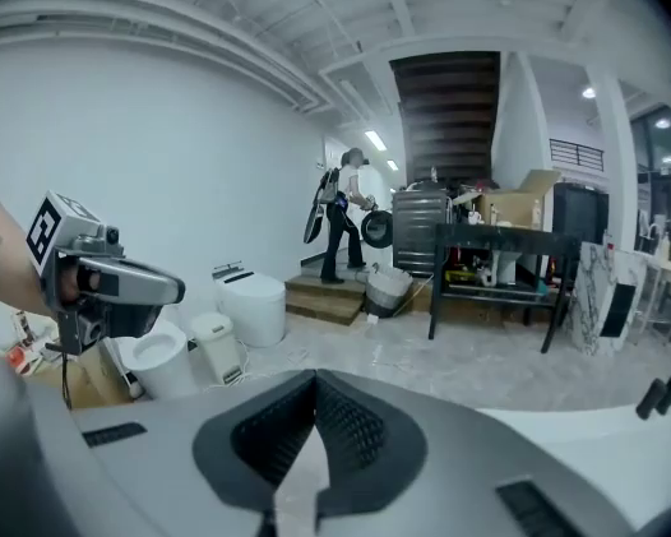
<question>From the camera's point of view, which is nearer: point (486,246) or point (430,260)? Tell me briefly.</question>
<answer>Pretty sure it's point (486,246).</answer>
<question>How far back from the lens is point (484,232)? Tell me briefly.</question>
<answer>The depth is 1.07 meters.</answer>
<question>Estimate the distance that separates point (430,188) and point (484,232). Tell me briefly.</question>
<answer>I get 1.61 meters.</answer>
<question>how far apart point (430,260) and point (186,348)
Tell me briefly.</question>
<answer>Approximately 2.05 meters.</answer>
